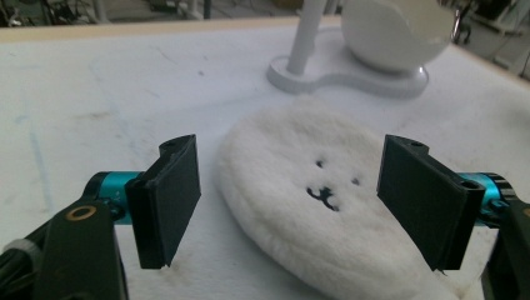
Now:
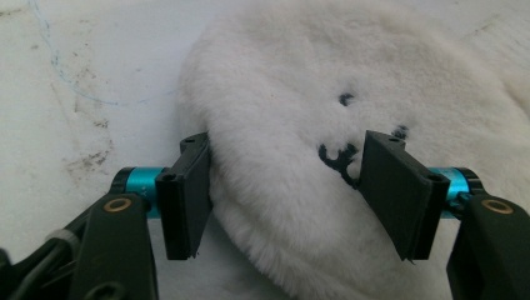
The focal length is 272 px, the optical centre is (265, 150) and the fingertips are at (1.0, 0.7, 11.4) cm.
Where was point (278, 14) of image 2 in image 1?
[275, 117]
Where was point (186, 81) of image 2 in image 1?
[224, 153]
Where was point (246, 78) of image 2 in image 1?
[260, 152]
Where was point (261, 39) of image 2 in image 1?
[267, 131]
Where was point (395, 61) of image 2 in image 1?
[346, 144]
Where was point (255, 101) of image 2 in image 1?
[265, 165]
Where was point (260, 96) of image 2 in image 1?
[268, 162]
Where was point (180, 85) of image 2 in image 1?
[219, 156]
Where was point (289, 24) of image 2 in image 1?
[282, 123]
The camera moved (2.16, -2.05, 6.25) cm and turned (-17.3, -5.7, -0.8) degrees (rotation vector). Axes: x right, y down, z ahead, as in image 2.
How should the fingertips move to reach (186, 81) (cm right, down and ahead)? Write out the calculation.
Same point in image 1: (224, 153)
Lens distortion: small
With the camera's turn undone = (224, 153) rotated by (17.3, 5.7, 0.8) degrees = (251, 68)
Shift in x = 251 - 186 = 65 px
Pixels from centre = 251 - 265 = -14 px
Depth = (focal length · move right - pixels from centre · move ahead) / shift = (272 · 2.16 - (-14) · 6.25) / 65 = (587.52 - (-87.5)) / 65 = 675.02 / 65 = 10.4 cm
Right of the camera = (x - centre x) · depth / focal length = (186 - 265) · 10.4 / 272 = -3.0 cm
Down from the camera = (y - centre y) · depth / focal length = (81 - 150) · 10.4 / 272 = -2.6 cm
Offset = (right, down, depth) - fingertips = (-3.0, -2.6, 10.4) - (1.0, 0.7, 11.4) = (-4.0, -3.3, -1.0) cm
Between the fingers? no
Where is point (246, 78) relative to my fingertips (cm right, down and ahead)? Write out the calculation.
Same point in image 1: (260, 152)
Lens distortion: small
With the camera's turn undone = (260, 152) rotated by (17.3, 5.7, 0.8) degrees = (288, 67)
Shift in x = 288 - 246 = 42 px
Pixels from centre = 288 - 265 = 23 px
Depth = (focal length · move right - pixels from centre · move ahead) / shift = (272 · 2.16 - 23 · 6.25) / 42 = (587.52 - 143.75) / 42 = 443.77 / 42 = 10.6 cm
Right of the camera = (x - centre x) · depth / focal length = (246 - 265) · 10.6 / 272 = -0.7 cm
Down from the camera = (y - centre y) · depth / focal length = (78 - 150) · 10.6 / 272 = -2.8 cm
Offset = (right, down, depth) - fingertips = (-0.7, -2.8, 10.6) - (1.0, 0.7, 11.4) = (-1.7, -3.5, -0.8) cm
Between the fingers? no
